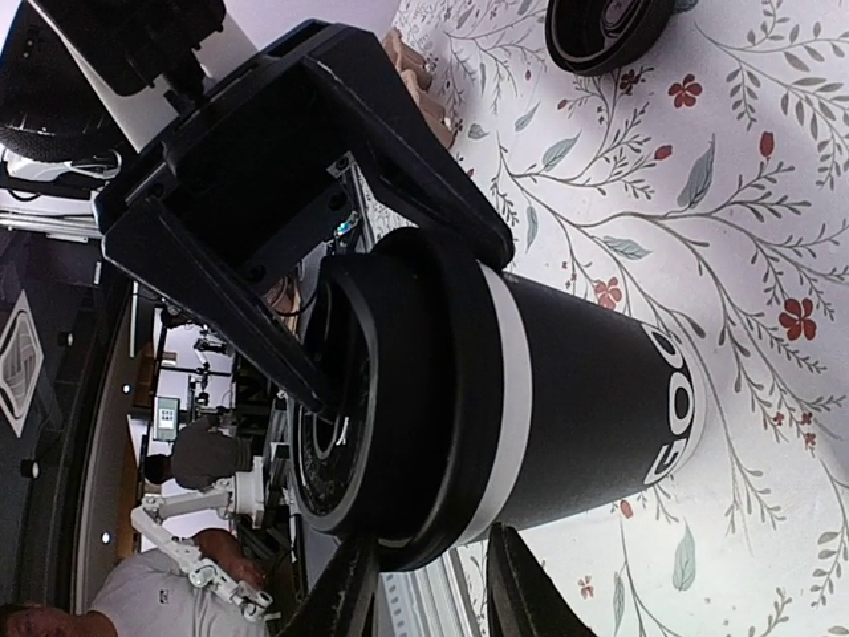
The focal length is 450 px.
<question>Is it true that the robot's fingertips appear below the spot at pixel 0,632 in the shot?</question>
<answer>No.</answer>
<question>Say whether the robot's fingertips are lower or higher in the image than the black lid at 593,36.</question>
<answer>Lower.</answer>
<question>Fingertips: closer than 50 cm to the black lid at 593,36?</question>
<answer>Yes.</answer>
